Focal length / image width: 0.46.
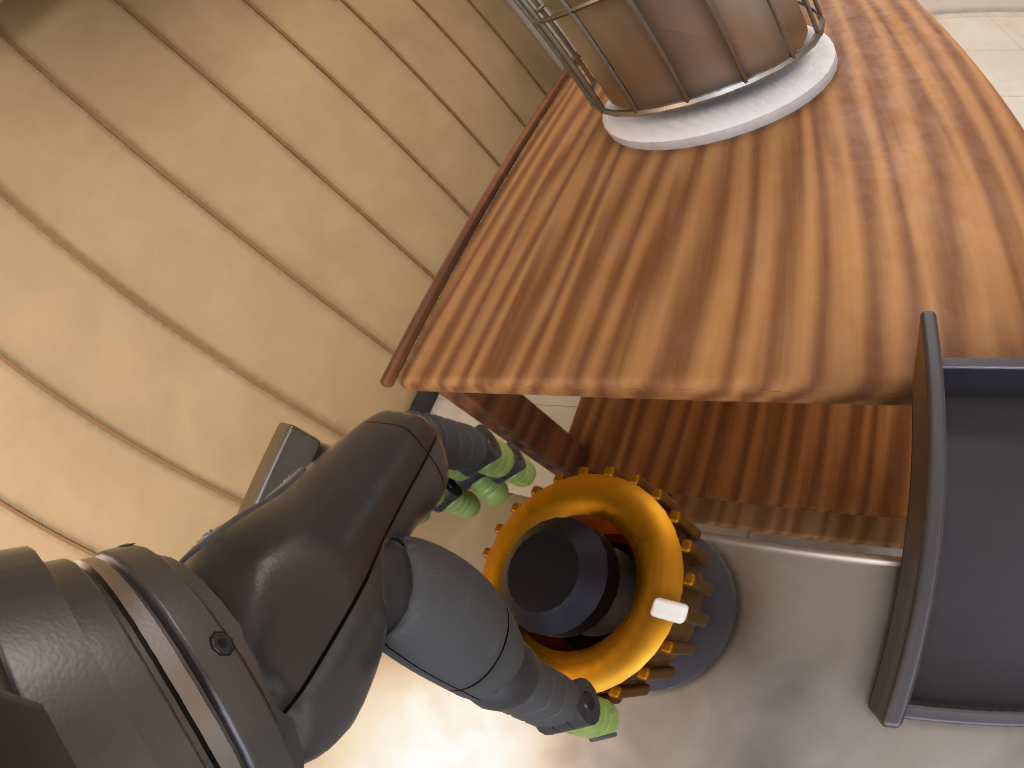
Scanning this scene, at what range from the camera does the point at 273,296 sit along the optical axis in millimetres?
1584

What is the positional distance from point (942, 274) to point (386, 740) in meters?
0.61

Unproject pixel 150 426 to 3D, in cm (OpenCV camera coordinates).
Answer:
(-122.6, 14.4, 124.9)

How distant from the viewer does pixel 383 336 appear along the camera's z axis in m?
1.95

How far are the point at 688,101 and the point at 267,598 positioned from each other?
59.2 centimetres

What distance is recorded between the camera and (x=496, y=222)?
0.71m

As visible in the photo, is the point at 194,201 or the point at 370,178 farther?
the point at 370,178

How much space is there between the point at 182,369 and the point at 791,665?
1.74 metres

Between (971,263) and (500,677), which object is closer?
(500,677)

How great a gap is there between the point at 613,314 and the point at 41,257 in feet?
5.68

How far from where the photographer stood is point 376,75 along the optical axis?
183.1 cm

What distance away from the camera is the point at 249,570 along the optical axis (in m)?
0.07

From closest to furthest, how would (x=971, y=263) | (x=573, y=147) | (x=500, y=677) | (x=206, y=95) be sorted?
(x=500, y=677) → (x=971, y=263) → (x=573, y=147) → (x=206, y=95)

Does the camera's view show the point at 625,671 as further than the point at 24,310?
No

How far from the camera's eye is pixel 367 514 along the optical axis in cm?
9.2

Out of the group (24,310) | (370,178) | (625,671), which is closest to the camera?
(625,671)

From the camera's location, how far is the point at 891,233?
0.29 m

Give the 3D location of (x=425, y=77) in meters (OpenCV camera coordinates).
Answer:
(-0.449, -1.593, 2.037)

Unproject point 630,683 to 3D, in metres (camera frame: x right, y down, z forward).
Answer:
(0.051, 0.130, 0.170)

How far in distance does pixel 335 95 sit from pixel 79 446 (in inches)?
68.28

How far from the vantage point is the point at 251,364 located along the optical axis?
1530 millimetres

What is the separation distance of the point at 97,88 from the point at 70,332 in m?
0.90

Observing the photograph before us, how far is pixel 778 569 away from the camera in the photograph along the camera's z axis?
0.23m
